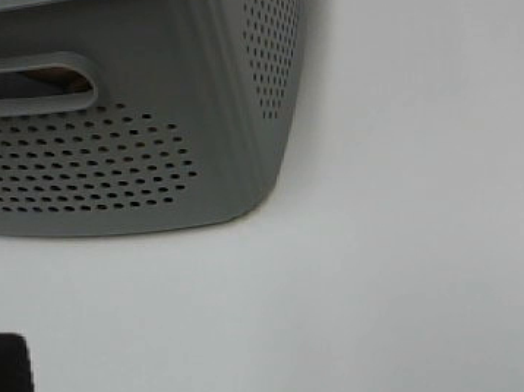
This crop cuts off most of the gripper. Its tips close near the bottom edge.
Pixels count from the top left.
What forward advance puts the fingertips level with the grey perforated basket at <132, 120> in cm? A rough figure will do. Leave out the unit.
Answer: 27
Could you work out how far sideways the hand must move to line up with the grey perforated basket at <132, 120> in cm? A rough figure will do. Leave out the unit. Use signs: + is right.
Answer: -9
